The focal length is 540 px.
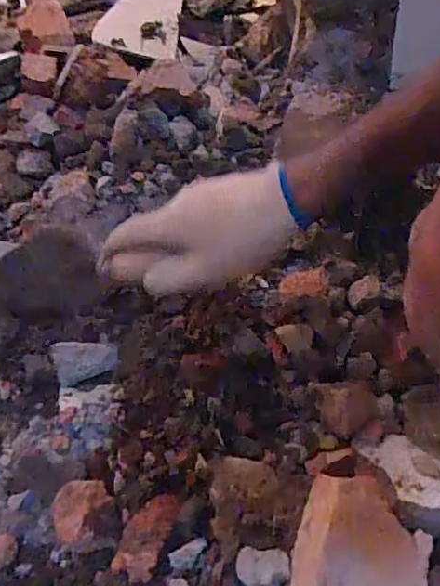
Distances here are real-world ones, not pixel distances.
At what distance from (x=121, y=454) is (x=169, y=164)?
308 millimetres

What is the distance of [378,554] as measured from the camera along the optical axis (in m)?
0.385

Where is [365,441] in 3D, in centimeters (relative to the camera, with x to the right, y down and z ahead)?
(12.6, 12.7, 46.6)

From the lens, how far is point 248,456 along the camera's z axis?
1.557ft

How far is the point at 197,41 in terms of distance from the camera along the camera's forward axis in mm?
829

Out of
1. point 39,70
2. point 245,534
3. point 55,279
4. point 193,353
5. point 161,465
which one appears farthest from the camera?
point 39,70

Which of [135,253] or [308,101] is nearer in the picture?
[135,253]

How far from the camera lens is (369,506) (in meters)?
0.396

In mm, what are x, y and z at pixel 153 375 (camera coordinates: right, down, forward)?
(-62, 78, 533)

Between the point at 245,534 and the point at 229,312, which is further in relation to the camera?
the point at 229,312

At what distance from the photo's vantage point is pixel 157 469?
479 mm

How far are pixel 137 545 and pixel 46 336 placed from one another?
23.6cm

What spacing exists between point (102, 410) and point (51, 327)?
4.39 inches

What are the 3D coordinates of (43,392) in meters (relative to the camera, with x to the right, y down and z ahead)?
(-0.168, 0.093, 0.544)

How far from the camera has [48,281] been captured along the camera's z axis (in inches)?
23.22

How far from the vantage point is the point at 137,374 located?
1.761ft

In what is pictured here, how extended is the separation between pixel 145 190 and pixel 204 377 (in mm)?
224

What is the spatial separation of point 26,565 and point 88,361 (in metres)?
0.175

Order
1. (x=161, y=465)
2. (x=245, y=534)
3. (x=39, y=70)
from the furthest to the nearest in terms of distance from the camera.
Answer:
(x=39, y=70) → (x=161, y=465) → (x=245, y=534)

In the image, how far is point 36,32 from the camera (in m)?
0.771

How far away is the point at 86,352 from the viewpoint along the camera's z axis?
552 mm

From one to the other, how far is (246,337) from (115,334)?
137mm

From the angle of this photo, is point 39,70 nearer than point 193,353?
No
